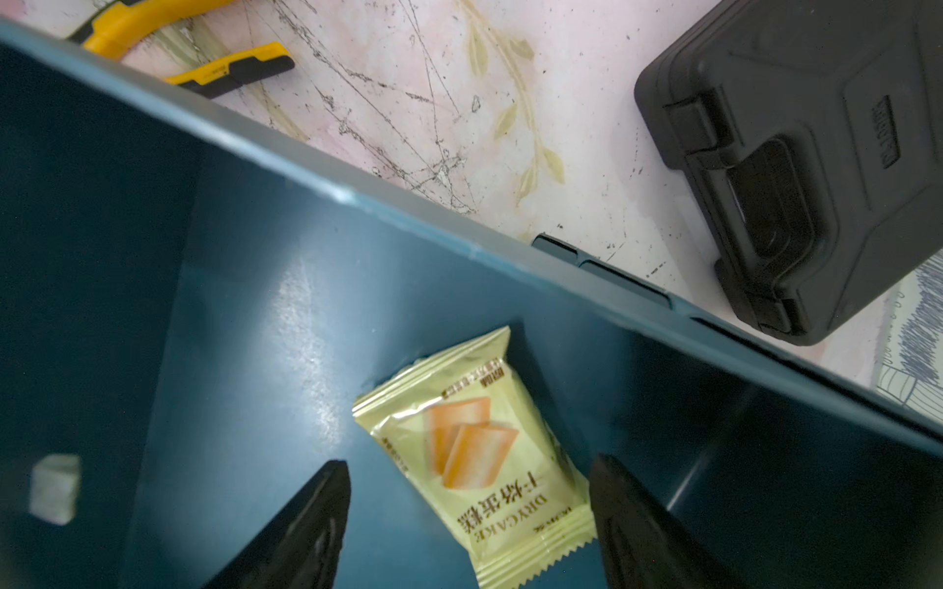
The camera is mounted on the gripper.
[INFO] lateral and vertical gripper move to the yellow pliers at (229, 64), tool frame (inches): left: 5, up: 4
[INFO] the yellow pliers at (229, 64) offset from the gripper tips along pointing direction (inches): 6
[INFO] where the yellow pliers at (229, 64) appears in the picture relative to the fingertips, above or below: above
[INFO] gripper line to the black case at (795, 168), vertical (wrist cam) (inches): up: 2
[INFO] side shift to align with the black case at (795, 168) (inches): right: 8
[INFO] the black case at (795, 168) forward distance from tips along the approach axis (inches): 6
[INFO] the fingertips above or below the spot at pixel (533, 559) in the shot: above
